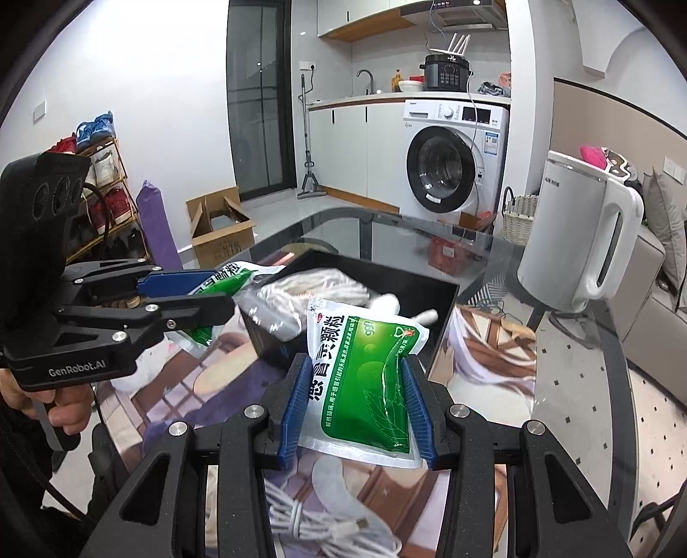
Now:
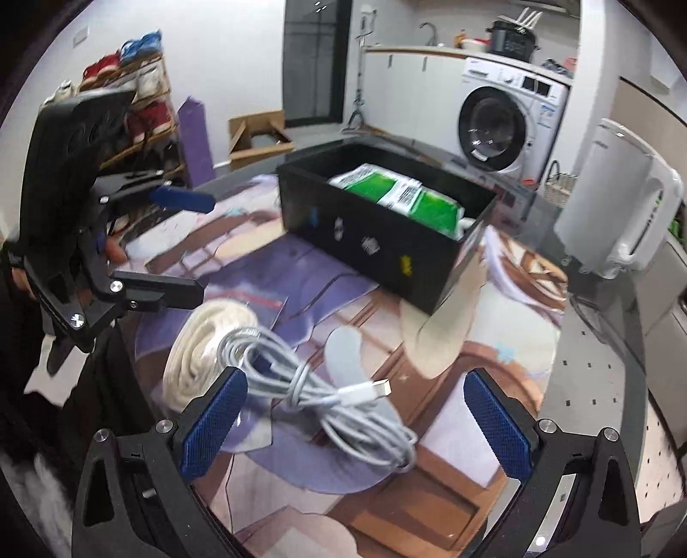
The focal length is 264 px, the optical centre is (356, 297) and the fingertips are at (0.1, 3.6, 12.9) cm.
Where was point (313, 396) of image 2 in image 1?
[309, 531]
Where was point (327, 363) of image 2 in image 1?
[316, 491]
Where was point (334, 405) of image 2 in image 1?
[328, 539]
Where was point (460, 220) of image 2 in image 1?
[422, 337]
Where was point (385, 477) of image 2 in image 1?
out of view
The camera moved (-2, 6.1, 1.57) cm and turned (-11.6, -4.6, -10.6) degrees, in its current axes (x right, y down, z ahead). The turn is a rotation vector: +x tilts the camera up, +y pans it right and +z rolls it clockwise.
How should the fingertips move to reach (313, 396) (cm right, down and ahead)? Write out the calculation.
Same point in image 1: (309, 531)
Lens distortion: too large to triangulate
Estimated depth ≈ 12.3 cm
Right of the camera ≈ -2.1 cm
Down from the camera ≈ 4.9 cm
From the fingertips = (right, down, depth) − fingertips = (-2.1, 4.9, 12.3) − (0.1, 3.6, 12.9) = (-2.2, 1.3, -0.6) cm
Would the fingertips close on that exact spot? maybe
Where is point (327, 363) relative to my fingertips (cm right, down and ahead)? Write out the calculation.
Same point in image 1: (316, 491)
Lens distortion: too large to triangulate
Estimated depth ≈ 17.1 cm
Right of the camera = (x − centre x) × depth / focal length = (327 − 356) × 17.1 / 264 = -1.9 cm
Down from the camera = (y − centre y) × depth / focal length = (363 − 297) × 17.1 / 264 = 4.3 cm
From the fingertips = (right, down, depth) − fingertips = (-1.9, 4.3, 17.1) − (0.1, 3.6, 12.9) = (-2.0, 0.7, 4.2) cm
Would the fingertips close on that exact spot? no
